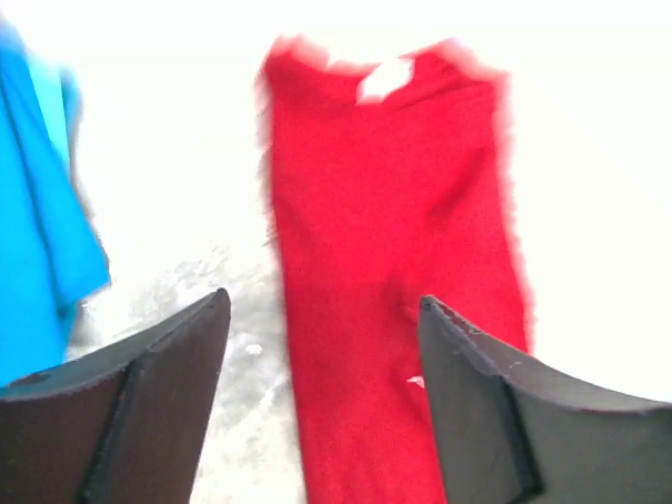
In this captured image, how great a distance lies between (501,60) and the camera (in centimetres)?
43.3

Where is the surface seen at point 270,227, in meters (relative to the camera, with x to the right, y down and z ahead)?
(-0.048, -0.018, 0.323)

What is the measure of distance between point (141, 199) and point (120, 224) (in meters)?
0.02

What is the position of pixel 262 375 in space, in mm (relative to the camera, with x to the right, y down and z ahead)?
(-53, 90, 315)

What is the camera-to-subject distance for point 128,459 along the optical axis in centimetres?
8.0

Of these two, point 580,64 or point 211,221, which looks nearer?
point 211,221

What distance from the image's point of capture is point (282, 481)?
0.32 meters

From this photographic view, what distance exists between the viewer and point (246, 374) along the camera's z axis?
0.31 meters

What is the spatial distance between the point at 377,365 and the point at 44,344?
0.734 feet

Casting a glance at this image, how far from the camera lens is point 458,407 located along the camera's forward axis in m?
0.10

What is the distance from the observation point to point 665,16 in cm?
41.2

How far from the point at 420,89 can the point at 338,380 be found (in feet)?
0.85

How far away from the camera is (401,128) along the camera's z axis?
14.60 inches

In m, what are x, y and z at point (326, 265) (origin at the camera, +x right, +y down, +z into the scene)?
(-0.008, 0.011, 0.331)

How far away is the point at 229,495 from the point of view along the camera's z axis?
0.30 m

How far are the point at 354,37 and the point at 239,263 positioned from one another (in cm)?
21.3

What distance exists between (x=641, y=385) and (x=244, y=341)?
47.3 cm

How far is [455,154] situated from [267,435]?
28.3 centimetres

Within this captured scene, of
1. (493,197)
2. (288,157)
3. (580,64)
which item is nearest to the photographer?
(288,157)

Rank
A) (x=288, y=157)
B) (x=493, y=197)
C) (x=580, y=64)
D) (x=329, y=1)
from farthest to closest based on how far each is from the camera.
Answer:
(x=580, y=64), (x=493, y=197), (x=329, y=1), (x=288, y=157)

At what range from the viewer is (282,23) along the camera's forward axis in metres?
0.34

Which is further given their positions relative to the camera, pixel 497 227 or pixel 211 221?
pixel 497 227

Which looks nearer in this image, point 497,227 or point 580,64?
point 497,227
